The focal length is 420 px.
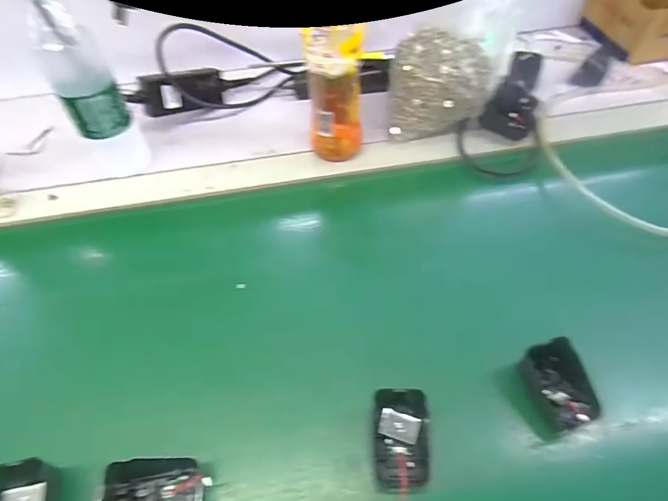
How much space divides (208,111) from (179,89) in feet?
0.210

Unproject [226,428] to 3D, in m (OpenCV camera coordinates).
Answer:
(-0.179, 0.296, 0.688)

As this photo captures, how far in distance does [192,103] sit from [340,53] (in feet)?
0.843

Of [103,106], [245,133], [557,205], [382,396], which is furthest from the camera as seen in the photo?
[245,133]

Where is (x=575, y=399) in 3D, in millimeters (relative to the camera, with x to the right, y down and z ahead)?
(203, 125, 350)

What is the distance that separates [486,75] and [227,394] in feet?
2.041

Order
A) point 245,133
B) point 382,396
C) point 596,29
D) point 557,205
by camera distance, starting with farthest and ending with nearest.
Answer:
point 596,29 > point 245,133 > point 557,205 > point 382,396

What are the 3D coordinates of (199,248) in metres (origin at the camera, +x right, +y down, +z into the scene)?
(-0.238, -0.004, 0.737)

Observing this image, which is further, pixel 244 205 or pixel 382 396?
pixel 244 205

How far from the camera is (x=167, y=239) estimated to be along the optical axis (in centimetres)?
72.1

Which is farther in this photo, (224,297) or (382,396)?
(224,297)

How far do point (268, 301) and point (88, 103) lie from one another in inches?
16.34

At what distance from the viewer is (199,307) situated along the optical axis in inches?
29.06

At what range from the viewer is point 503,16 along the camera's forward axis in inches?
36.92

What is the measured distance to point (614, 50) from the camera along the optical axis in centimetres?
65.2

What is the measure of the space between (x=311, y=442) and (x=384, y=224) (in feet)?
1.266

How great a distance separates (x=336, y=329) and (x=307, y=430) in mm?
174

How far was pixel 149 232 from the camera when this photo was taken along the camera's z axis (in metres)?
0.706

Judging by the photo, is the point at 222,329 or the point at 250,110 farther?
the point at 222,329

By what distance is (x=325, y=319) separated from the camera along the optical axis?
74.5 cm

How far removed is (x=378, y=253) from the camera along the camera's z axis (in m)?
0.719

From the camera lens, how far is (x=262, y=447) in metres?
0.684

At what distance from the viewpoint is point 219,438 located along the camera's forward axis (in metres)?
0.683
